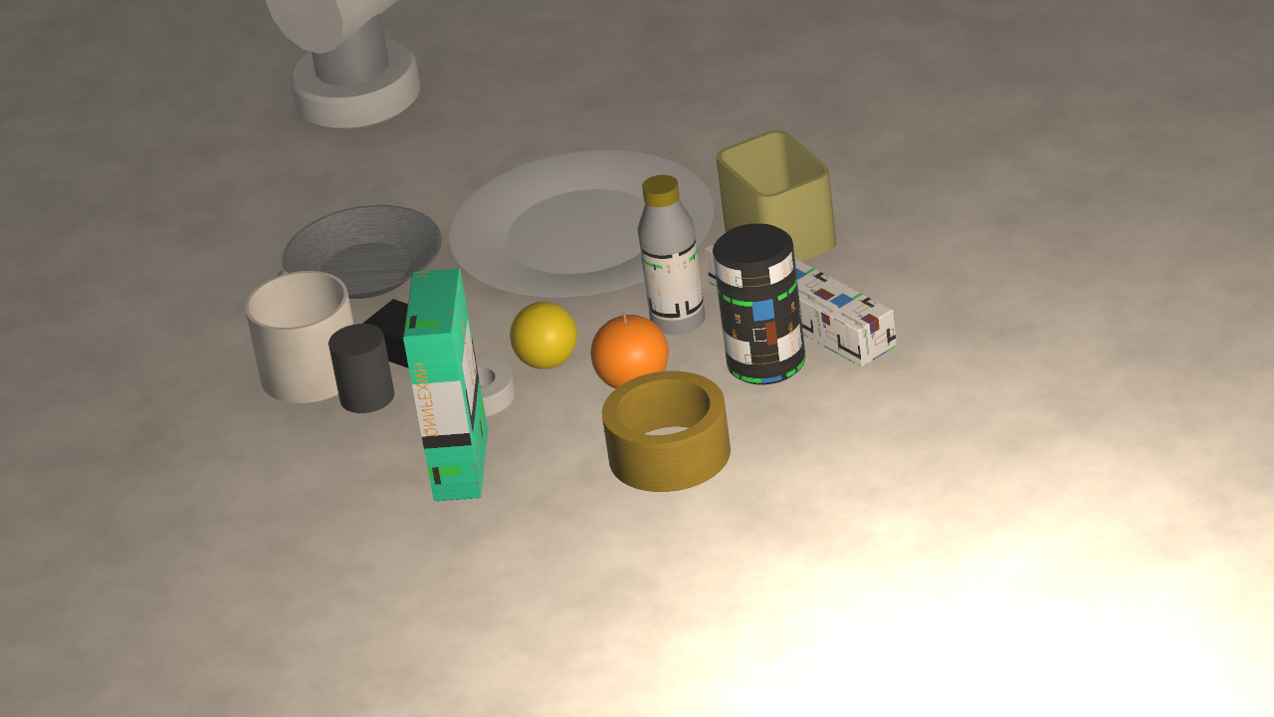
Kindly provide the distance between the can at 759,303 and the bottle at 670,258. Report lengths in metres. 0.12
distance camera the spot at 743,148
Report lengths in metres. 3.21
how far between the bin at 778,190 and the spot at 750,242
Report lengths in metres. 0.27
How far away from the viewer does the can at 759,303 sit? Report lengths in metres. 2.99
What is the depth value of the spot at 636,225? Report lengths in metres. 3.25
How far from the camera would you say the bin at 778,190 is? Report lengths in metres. 3.25
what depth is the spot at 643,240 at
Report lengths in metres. 3.07
